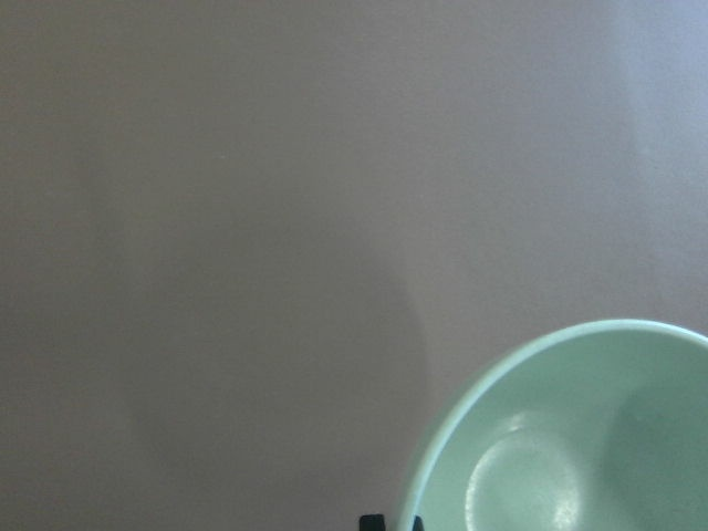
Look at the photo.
**Question:** Please report the distance between the lens and the spot at pixel <417, 124>. Measure in cm. No need to be exact.
**Answer:** ~26 centimeters.

**Question:** Please report the distance between the lens and the spot at pixel <270, 334>. Measure in cm. No need to be exact.
**Answer:** ~24 centimeters.

**Question:** Please report the distance between the lens and the spot at pixel <374, 38>. Measure in cm. No need to be exact.
**Answer:** ~26 centimeters.

